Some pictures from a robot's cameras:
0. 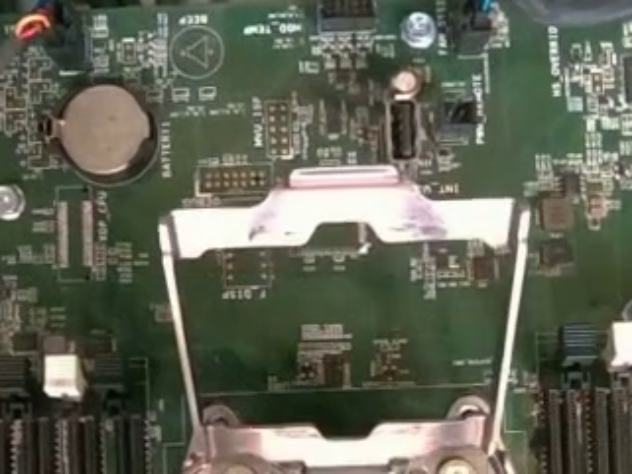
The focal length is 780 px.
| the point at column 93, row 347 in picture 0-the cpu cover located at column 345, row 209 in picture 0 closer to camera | cpu cover located at column 345, row 209 in picture 0 |
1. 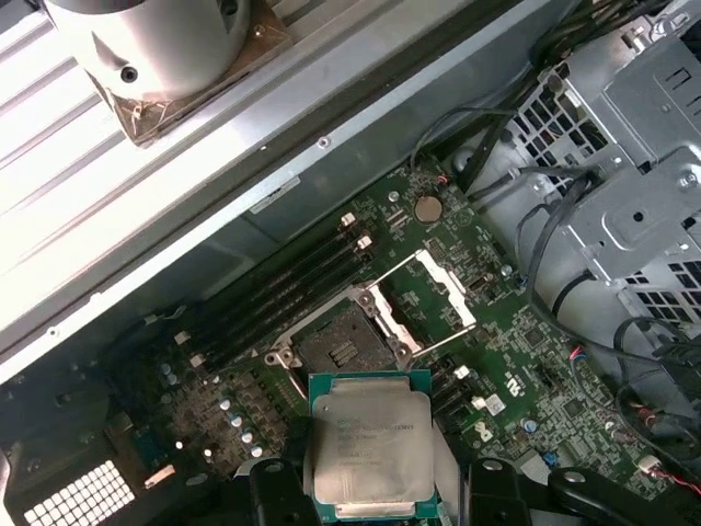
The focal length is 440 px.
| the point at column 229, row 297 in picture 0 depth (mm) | 174 |
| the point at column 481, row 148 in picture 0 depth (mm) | 179 |
